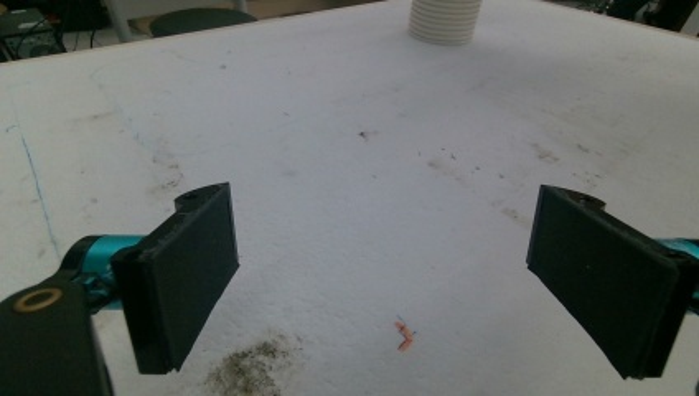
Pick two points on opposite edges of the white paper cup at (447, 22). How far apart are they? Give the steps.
Real size ≈ 6.6 cm
Opposite edges: (411, 22), (475, 22)
Size in the image = 475 − 411 = 64 px
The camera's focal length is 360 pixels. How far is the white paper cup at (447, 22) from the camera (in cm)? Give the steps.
Distance = focal length × real size / size in the image = 360 × 6.6 / 64 = 37.1 cm
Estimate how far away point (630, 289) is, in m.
0.068
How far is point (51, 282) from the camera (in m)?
0.067
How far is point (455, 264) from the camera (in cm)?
15.9
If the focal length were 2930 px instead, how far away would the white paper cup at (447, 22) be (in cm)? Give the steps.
Distance = focal length × real size / size in the image = 2930 × 6.6 / 64 = 302.2 cm
